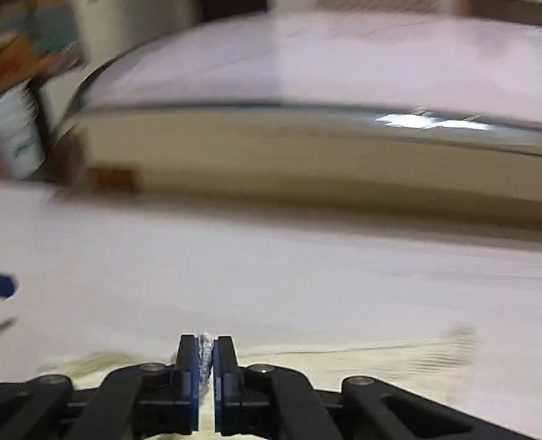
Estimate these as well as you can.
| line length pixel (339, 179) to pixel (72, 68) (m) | 2.371 |
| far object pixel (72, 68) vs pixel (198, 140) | pixel (72, 68) |
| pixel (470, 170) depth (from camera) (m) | 0.370 |
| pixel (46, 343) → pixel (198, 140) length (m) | 0.241 |
